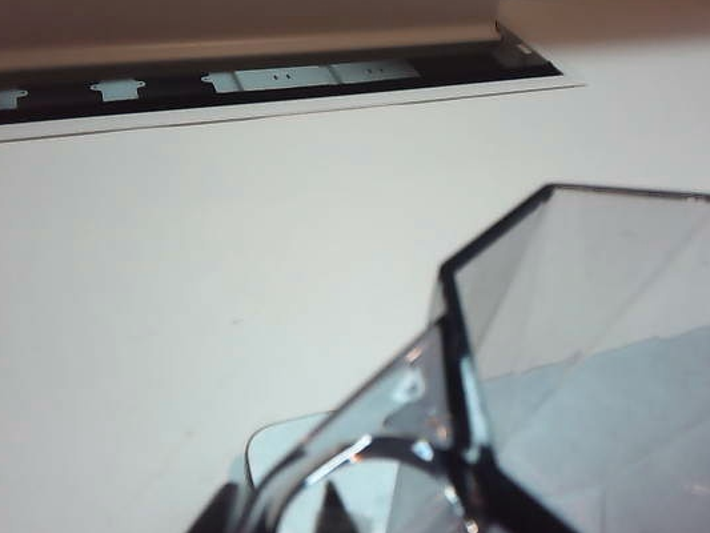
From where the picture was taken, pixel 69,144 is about 0.301 metres away.
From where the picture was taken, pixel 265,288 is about 0.247 metres away.
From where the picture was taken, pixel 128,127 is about 0.319 metres away.
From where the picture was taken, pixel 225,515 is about 0.086 metres away.
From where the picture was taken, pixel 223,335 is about 0.227 metres away.
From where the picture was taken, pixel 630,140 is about 0.372 metres away.
